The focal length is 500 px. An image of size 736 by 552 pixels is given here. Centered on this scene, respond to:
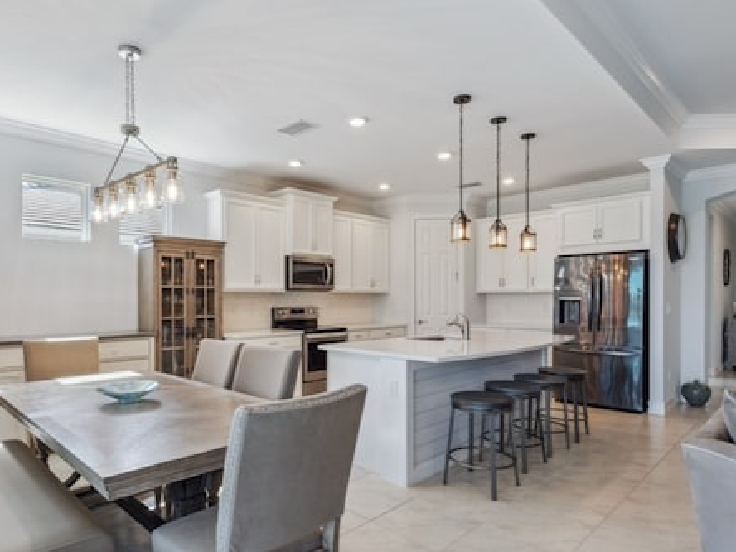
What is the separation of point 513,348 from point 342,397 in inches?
89.9

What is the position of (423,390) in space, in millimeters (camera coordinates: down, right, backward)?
(801, 370, -3474)

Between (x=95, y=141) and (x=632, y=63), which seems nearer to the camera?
(x=632, y=63)

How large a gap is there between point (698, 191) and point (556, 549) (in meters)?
5.01

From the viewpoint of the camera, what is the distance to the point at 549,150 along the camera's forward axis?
16.4 ft

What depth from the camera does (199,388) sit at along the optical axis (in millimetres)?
2644

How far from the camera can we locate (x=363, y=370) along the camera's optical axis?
11.8 ft

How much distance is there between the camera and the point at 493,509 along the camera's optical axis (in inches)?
116

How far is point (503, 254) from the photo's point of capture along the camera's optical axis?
22.4ft

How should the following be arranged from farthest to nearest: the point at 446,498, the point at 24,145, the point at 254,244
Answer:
the point at 254,244
the point at 24,145
the point at 446,498

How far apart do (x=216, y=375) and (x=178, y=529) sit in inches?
61.4

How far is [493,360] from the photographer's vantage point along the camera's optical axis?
14.0 feet

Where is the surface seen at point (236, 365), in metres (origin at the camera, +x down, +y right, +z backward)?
(0.56, -0.83, -2.98)

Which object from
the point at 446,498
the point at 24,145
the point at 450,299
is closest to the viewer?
the point at 446,498

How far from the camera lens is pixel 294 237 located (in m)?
5.69

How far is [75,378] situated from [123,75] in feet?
6.32

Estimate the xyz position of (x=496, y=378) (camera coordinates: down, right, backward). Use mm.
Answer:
(877, 1062, -4300)

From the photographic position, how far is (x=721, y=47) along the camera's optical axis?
355cm

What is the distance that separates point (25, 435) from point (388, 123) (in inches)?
148

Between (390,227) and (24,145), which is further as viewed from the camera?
(390,227)

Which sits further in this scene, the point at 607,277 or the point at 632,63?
the point at 607,277

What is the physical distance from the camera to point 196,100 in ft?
11.5

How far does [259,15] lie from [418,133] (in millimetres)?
2115
